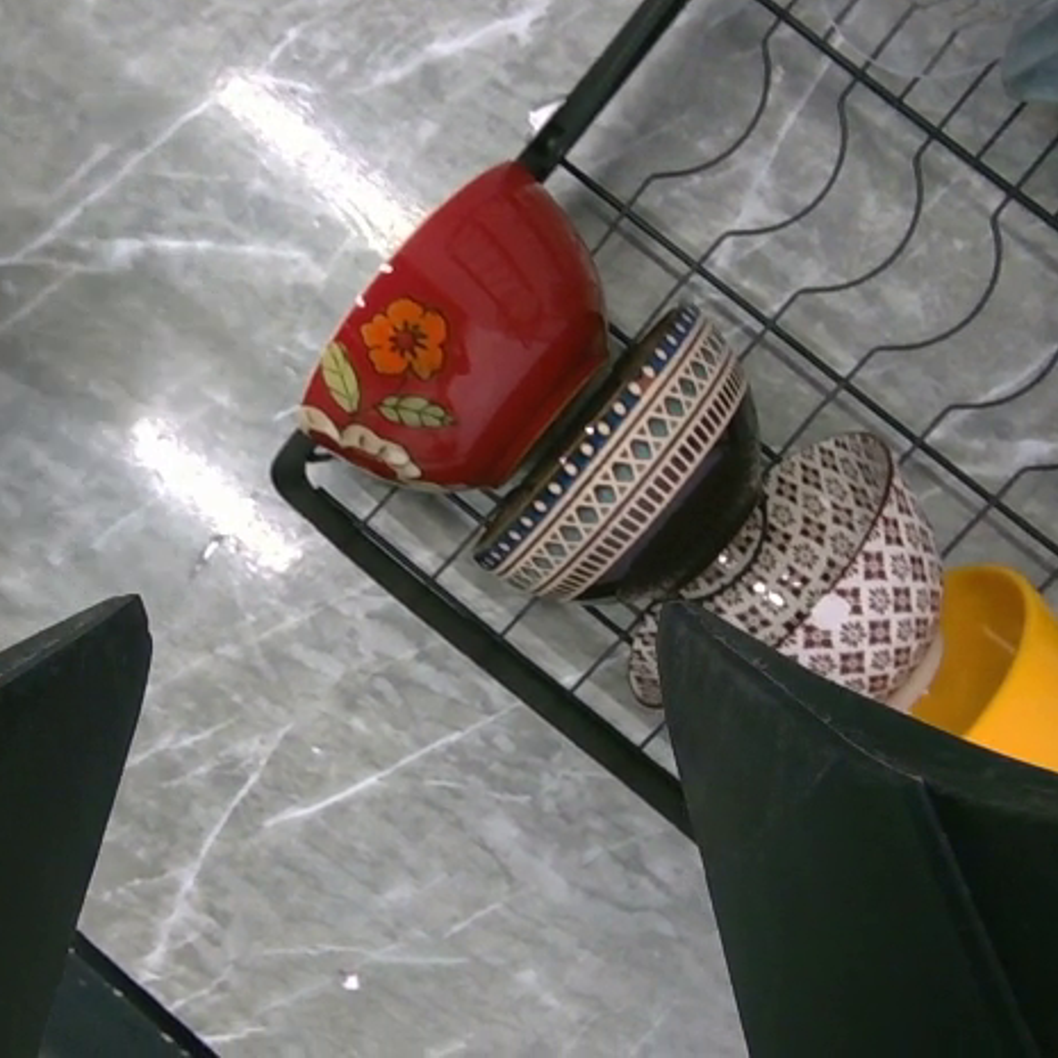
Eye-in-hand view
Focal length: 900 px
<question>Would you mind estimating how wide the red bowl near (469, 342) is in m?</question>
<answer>0.07 meters</answer>
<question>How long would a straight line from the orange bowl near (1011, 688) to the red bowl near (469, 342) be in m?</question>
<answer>0.18 meters</answer>
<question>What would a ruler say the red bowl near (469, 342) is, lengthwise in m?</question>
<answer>0.10 meters</answer>
